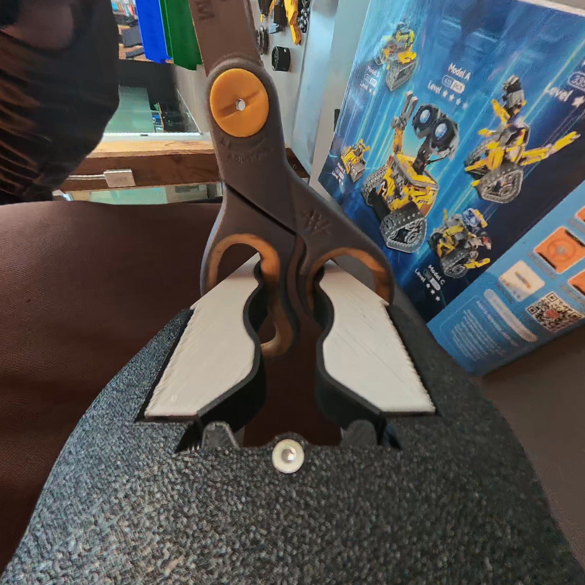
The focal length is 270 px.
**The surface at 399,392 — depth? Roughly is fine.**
Roughly 7 cm

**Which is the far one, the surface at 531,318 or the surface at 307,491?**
The surface at 531,318

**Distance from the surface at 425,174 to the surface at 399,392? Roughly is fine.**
Roughly 12 cm

